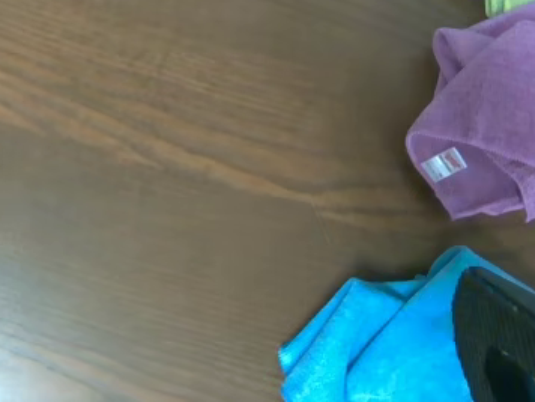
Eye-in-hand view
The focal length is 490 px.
> What distance is the white tag located at column 447, row 163 from the robot's fingertips? Use a full sentence.
The distance separating the white tag located at column 447, row 163 from the fingertips is 38.8 centimeters.
> What distance is the blue cloth located at column 370, row 351 from the robot's fingertips? Use a full sentence.
The distance separating the blue cloth located at column 370, row 351 from the fingertips is 30.7 centimeters.
